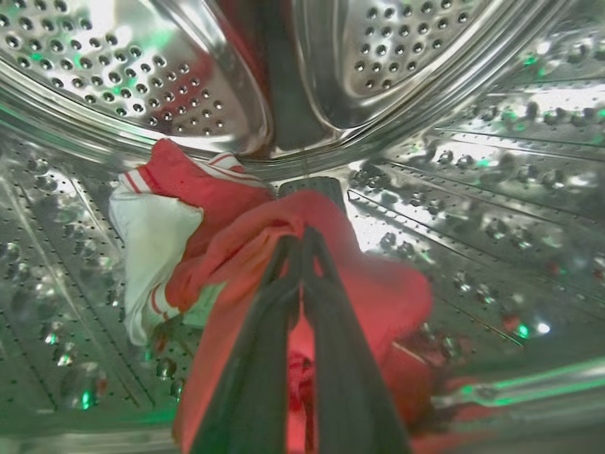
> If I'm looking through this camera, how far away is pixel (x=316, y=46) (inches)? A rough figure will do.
It's roughly 10 in from the lens.
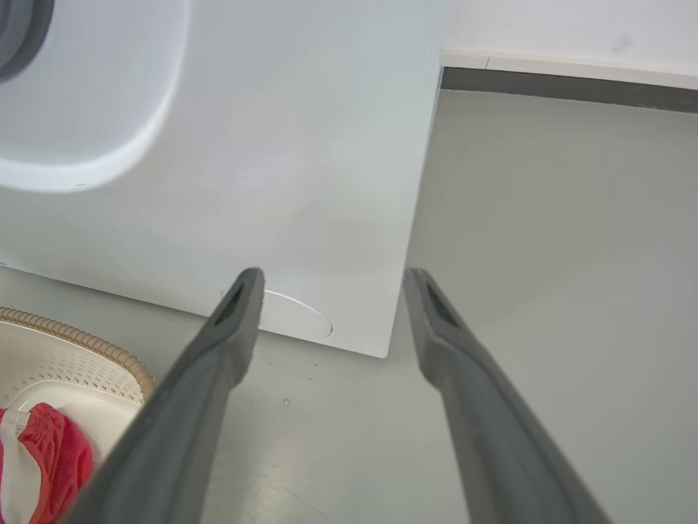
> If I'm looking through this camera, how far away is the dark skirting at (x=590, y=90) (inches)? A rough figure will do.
It's roughly 26 in from the lens.
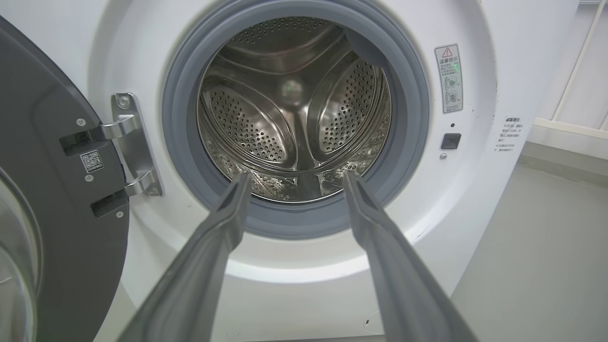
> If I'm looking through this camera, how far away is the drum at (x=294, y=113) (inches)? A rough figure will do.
It's roughly 26 in from the lens.
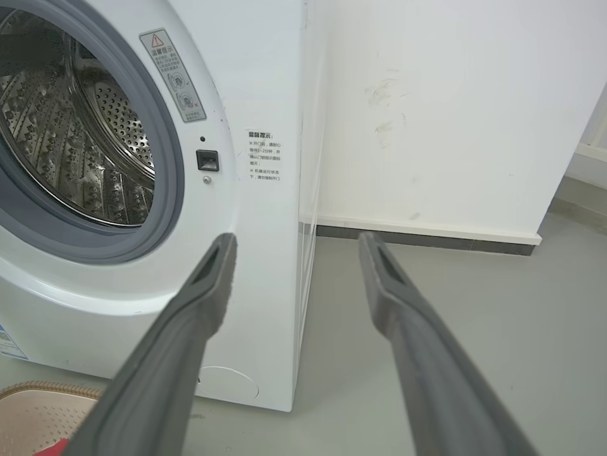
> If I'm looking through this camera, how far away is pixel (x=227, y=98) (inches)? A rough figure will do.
It's roughly 10 in from the lens.
